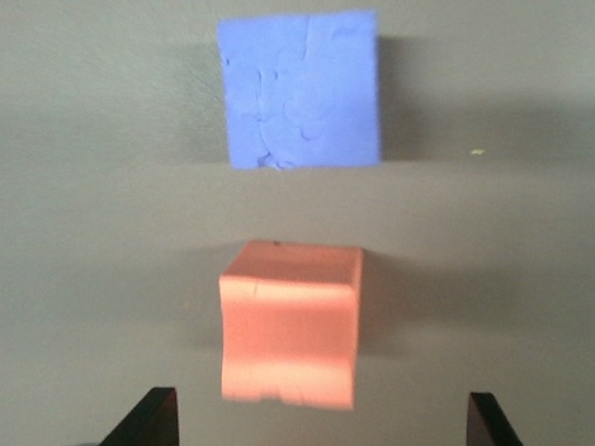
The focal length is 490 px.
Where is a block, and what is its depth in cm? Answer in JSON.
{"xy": [301, 72], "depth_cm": 18.9}
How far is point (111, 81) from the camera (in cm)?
25.1
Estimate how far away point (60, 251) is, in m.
0.28
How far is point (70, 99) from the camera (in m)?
0.25
